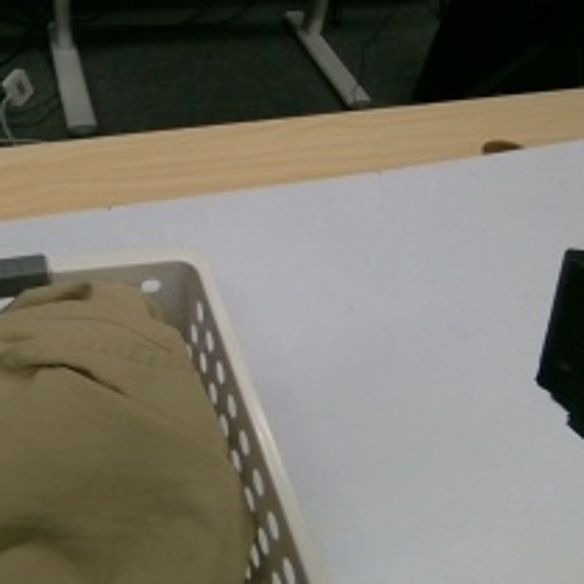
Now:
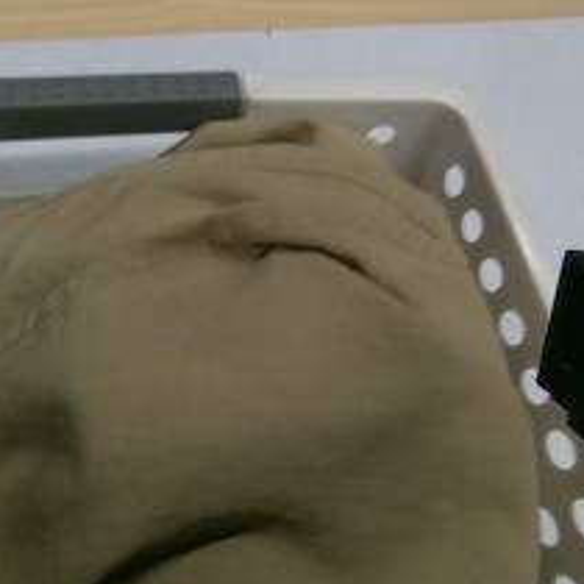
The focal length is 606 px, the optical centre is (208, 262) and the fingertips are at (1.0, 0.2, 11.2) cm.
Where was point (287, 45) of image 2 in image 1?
[122, 217]
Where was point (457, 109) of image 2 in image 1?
[193, 265]
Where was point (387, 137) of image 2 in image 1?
[155, 287]
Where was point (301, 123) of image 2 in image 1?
[83, 285]
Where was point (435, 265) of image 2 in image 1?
[161, 369]
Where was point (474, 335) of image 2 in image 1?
[184, 410]
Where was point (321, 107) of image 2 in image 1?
[104, 272]
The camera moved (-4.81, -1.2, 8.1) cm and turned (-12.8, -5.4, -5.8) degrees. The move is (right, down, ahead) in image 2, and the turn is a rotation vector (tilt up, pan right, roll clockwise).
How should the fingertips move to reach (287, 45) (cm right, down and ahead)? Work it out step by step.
Same point in image 1: (122, 217)
Lens distortion: small
With the camera's turn undone = (122, 217) rotated by (12.8, 5.4, 5.8) degrees = (189, 71)
Disparity in x = 189 - 287 = -98 px
Pixels from centre = 189 - 208 = -19 px
Depth = (focal length * move right - pixels from centre * move ahead) / disparity = (606 * (-4.81) - (-19) * 8.1) / (-98) = (-2914.86 - (-153.9)) / (-98) = -2760.96 / (-98) = 28.2 cm
Right of the camera = (x - centre x) * depth / focal length = (287 - 208) * 28.2 / 606 = 3.7 cm
Down from the camera = (y - centre y) * depth / focal length = (45 - 262) * 28.2 / 606 = -10.1 cm
From the fingertips = (right, down, depth) - fingertips = (3.7, -10.1, 28.2) - (1.0, 0.2, 11.2) = (2.7, -10.3, 17.0) cm
Between the fingers? no
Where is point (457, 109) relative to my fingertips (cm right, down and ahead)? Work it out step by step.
Same point in image 1: (193, 265)
Lens distortion: small
With the camera's turn undone = (193, 265) rotated by (12.8, 5.4, 5.8) degrees = (257, 129)
Disparity in x = 257 - 457 = -200 px
Pixels from centre = 257 - 208 = 49 px
Depth = (focal length * move right - pixels from centre * move ahead) / disparity = (606 * (-4.81) - 49 * 8.1) / (-200) = (-2914.86 - 396.9) / (-200) = -3311.76 / (-200) = 16.6 cm
Right of the camera = (x - centre x) * depth / focal length = (457 - 208) * 16.6 / 606 = 6.8 cm
Down from the camera = (y - centre y) * depth / focal length = (109 - 262) * 16.6 / 606 = -4.2 cm
From the fingertips = (right, down, depth) - fingertips = (6.8, -4.2, 16.6) - (1.0, 0.2, 11.2) = (5.8, -4.4, 5.4) cm
Between the fingers? no
